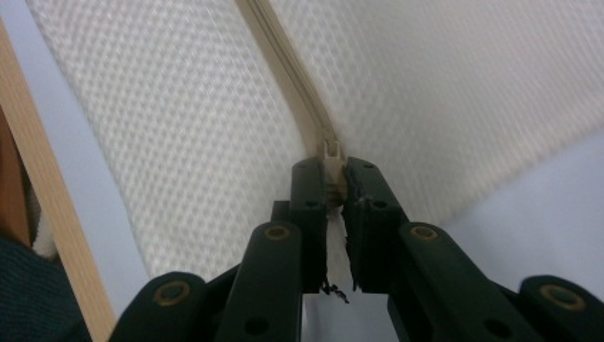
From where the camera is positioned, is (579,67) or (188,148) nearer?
(188,148)

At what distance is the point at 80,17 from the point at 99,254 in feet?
0.313

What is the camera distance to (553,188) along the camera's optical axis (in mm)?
144

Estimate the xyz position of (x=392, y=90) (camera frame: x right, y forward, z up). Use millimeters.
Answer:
(40, 135, 35)

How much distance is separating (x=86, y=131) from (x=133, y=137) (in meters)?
0.022

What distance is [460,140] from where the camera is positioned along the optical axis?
5.30 inches

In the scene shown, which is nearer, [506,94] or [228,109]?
[228,109]

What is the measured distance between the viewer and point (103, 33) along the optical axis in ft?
0.401

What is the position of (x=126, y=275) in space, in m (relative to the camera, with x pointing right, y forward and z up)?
(-0.066, 0.116, -0.040)

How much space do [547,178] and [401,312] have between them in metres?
0.124

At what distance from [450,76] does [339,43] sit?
0.058 metres

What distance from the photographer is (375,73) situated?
0.138m

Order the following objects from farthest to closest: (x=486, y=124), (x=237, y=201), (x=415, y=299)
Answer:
(x=486, y=124) > (x=237, y=201) > (x=415, y=299)

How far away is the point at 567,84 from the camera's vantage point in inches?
5.84

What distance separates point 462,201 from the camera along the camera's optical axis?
0.125m

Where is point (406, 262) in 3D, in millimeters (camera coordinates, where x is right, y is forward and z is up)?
(23, 66, -20)

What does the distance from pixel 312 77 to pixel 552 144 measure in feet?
0.386

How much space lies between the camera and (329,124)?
0.117m

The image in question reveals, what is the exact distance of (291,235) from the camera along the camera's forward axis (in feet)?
0.228

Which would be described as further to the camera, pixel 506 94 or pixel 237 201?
pixel 506 94

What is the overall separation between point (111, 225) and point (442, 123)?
14.0 cm

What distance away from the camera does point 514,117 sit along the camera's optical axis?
5.84 inches

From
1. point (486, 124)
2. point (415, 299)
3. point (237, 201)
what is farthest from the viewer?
point (486, 124)
